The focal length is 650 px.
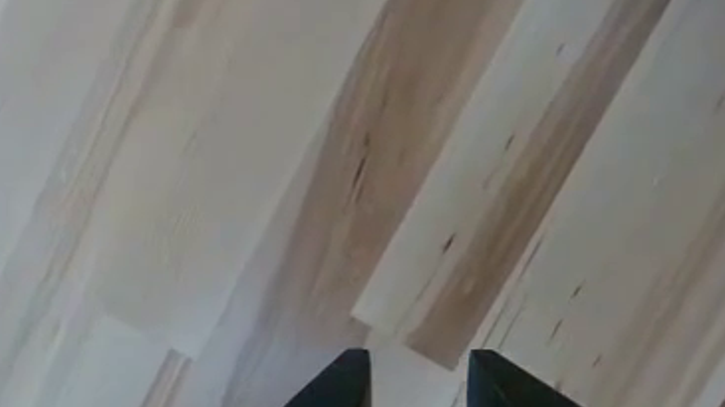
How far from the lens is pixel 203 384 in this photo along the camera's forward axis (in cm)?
25.0

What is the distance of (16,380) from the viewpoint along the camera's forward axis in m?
0.262

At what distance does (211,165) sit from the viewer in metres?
0.251

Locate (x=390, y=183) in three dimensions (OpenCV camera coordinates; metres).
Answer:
(0.010, -0.007, 0.242)

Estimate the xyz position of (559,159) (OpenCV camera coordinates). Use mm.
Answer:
(71, -15, 233)

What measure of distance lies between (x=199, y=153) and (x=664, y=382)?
193 millimetres

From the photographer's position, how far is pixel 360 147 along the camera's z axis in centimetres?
24.3

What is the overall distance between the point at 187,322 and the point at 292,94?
0.321 feet

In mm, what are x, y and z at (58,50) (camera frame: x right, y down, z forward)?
(-120, -60, 261)

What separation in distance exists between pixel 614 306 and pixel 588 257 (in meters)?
0.020

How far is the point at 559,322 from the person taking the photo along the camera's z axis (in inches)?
9.13

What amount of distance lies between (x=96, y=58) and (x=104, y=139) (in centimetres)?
3.2

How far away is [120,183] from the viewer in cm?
25.7

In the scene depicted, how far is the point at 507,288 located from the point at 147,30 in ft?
0.555

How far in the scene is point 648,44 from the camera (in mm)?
230

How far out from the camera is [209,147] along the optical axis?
0.252 meters

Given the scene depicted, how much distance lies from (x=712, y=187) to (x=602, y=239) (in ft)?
0.135

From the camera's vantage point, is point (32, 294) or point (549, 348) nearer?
point (549, 348)

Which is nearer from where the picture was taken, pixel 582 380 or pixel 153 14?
pixel 582 380

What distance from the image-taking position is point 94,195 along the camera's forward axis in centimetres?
25.8

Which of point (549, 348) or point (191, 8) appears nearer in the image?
point (549, 348)
